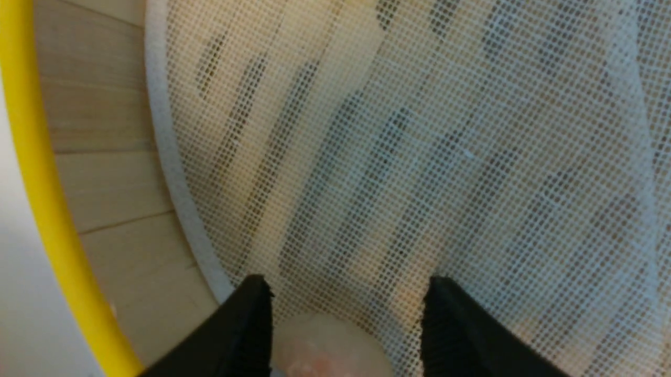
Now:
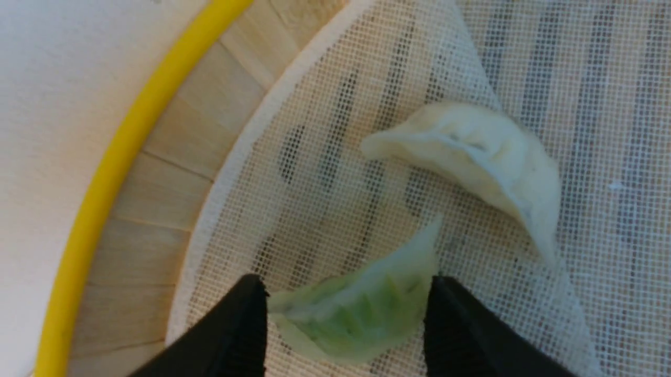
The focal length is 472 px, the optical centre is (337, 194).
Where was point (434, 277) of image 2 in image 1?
on the gripper
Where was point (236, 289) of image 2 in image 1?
on the gripper
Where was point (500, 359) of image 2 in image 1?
on the gripper
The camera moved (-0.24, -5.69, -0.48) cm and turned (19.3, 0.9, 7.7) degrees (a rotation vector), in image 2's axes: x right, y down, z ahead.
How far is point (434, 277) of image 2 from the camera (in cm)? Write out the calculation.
Same point in image 1: it moves with the camera, so can't triangulate
Depth ≈ 11.5 cm
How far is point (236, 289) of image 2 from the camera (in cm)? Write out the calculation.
Same point in image 1: it moves with the camera, so can't triangulate
Depth ≈ 10.5 cm
